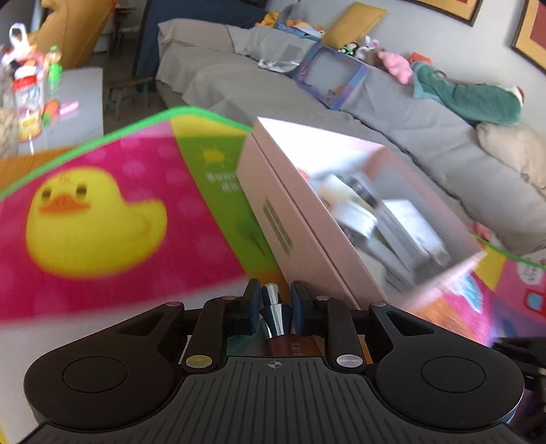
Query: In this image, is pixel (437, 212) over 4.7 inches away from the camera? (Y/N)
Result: Y
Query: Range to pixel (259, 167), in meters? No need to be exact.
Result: That's 0.21 meters.
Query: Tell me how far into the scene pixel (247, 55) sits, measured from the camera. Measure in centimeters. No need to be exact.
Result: Estimated at 156 centimeters.
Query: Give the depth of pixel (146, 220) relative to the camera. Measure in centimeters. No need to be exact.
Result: That's 18 centimeters.
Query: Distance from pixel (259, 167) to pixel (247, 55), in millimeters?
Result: About 1802 millimeters.
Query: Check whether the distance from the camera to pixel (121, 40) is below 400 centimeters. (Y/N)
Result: Y
